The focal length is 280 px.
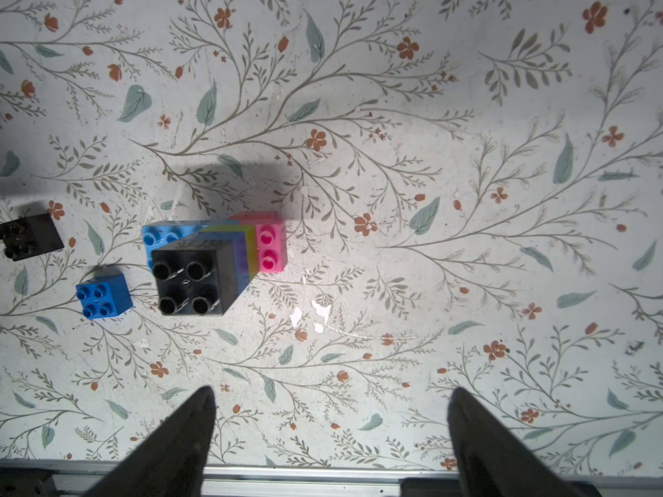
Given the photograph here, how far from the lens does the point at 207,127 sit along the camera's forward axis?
0.227 m

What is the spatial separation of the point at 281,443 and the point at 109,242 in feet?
0.833

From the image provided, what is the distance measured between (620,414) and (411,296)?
0.232 meters

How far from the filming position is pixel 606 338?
248 millimetres

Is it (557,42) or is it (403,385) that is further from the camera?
(403,385)

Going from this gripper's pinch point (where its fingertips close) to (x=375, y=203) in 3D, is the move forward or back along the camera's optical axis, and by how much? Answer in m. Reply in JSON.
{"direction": "forward", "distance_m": 0.137}

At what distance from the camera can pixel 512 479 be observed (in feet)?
0.208

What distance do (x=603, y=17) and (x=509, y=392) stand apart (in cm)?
29.2

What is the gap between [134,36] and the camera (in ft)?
0.701

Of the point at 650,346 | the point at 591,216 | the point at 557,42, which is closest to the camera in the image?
the point at 557,42

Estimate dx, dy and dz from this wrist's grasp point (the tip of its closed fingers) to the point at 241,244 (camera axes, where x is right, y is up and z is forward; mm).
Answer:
(-53, 51, 63)

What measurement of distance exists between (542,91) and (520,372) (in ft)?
0.743

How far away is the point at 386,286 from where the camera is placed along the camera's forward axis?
0.250 m

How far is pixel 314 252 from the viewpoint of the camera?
0.247 m

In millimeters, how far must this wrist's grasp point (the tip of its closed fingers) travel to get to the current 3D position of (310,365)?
190

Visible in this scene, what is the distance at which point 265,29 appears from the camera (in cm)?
20.6

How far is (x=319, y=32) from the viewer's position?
204 mm

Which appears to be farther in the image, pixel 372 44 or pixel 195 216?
pixel 195 216

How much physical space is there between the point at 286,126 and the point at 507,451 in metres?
0.222

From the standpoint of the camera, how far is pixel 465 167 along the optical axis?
8.69 inches

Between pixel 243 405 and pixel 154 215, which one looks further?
pixel 243 405

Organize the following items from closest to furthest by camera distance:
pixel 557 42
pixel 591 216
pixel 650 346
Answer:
pixel 557 42 < pixel 591 216 < pixel 650 346

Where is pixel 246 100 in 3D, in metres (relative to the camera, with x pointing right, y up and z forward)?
(-0.067, 0.110, 0.220)

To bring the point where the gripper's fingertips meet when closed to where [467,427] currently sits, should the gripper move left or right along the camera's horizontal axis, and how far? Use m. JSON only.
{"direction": "right", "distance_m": 0.038}

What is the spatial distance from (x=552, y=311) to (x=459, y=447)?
221mm

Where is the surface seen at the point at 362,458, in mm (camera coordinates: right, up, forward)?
(33, -208, 299)

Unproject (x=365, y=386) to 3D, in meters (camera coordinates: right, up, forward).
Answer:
(0.034, -0.127, 0.278)
